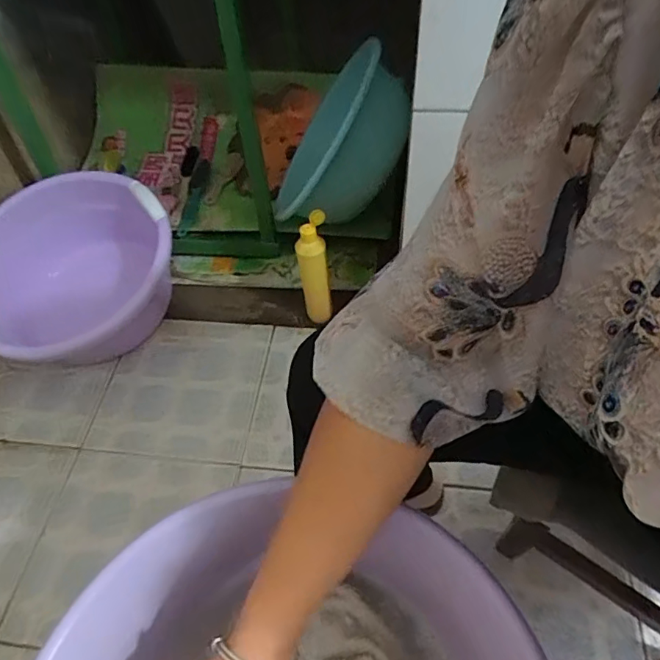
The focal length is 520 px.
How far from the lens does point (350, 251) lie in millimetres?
1137

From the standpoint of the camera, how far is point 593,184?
23.6 centimetres

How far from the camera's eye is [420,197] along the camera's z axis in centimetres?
69.9

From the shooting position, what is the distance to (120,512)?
32.96 inches

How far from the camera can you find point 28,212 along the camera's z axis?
102.7 cm

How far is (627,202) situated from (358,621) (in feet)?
1.297

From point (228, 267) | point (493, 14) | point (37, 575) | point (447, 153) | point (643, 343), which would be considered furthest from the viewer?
point (228, 267)

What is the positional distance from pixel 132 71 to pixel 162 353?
0.828 meters

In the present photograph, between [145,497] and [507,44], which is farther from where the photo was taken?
[145,497]

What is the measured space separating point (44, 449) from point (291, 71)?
120.0 centimetres

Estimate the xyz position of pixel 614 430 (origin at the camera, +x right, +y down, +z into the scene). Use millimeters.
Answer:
(156, 55, 283)

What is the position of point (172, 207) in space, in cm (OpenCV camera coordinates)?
(-37.8, -29.3, 123.4)

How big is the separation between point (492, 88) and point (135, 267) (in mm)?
1135

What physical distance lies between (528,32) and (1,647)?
956 mm

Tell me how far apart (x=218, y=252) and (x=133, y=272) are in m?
0.234

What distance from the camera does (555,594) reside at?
731 millimetres

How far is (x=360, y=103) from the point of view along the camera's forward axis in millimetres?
863

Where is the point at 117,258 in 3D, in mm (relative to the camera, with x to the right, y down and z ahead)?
(-489, -165, 1188)

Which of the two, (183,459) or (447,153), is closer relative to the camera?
(447,153)

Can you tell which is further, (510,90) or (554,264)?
(554,264)

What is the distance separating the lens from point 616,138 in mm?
220

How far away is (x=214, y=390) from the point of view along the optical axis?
96.4cm

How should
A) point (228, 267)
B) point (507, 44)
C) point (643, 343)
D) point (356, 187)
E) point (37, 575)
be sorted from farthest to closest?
point (228, 267), point (356, 187), point (37, 575), point (643, 343), point (507, 44)
